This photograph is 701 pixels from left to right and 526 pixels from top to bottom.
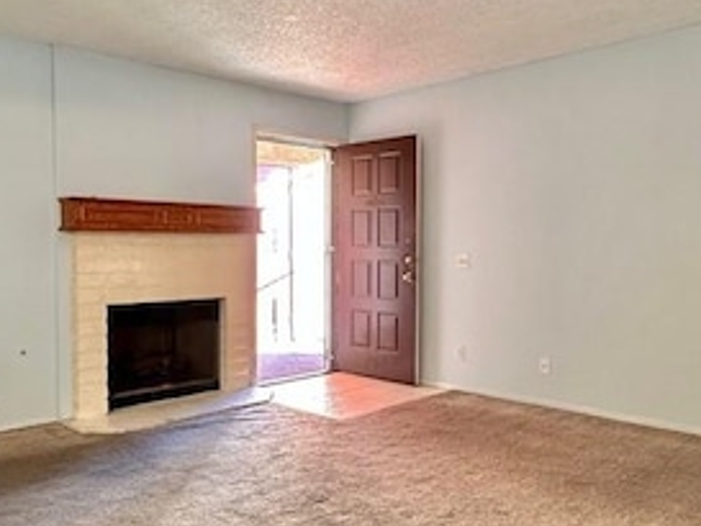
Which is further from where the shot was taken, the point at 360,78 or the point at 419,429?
the point at 360,78

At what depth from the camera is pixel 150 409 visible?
16.6ft

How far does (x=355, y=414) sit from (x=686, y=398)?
2.17 metres

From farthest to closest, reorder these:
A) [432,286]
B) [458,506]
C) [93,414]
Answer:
[432,286], [93,414], [458,506]

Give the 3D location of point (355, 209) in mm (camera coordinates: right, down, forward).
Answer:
(68, -491, 6373)

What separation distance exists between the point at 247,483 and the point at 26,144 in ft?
8.82

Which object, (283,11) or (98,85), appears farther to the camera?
(98,85)

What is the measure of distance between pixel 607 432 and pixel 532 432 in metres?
0.47

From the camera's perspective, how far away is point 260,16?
4.04m

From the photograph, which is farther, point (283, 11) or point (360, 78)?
point (360, 78)

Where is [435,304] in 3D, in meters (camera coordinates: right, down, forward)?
(0.74, 0.35, 5.85)

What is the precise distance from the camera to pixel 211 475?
360 cm

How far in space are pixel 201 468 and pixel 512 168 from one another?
3122mm

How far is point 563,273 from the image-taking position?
16.1 ft

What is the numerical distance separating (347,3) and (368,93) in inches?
91.3

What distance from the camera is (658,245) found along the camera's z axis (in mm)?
4405

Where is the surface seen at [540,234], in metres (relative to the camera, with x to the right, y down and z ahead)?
(1.42, -0.20, 5.06)

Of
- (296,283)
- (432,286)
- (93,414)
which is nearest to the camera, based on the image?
(93,414)

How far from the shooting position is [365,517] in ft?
9.88

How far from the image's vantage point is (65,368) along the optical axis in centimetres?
479

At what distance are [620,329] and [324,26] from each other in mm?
2757

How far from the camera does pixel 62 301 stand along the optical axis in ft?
15.7

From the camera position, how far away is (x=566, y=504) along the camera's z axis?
3.12 m
